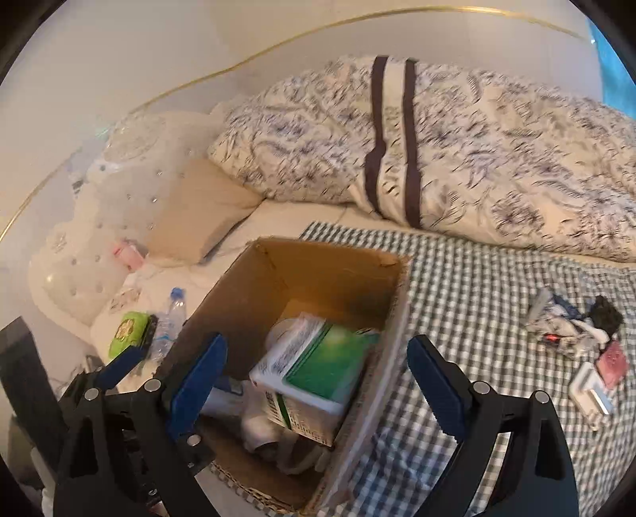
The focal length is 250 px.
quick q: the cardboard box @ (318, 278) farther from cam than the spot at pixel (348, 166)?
No.

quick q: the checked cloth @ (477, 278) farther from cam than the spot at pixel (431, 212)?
No.

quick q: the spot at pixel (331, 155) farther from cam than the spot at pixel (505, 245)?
Yes.

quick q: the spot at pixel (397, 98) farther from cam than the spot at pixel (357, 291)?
Yes.

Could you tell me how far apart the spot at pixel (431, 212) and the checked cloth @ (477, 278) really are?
It comes to 6.0 inches.

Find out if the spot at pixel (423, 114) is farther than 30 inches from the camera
No.

